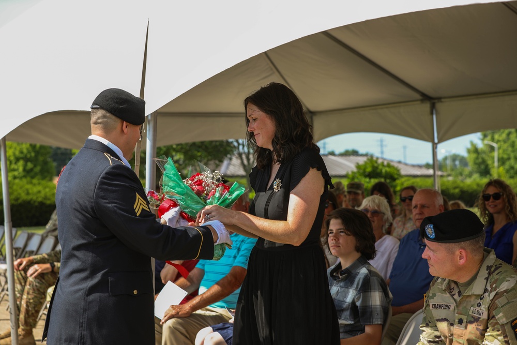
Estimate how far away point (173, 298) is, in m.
3.39
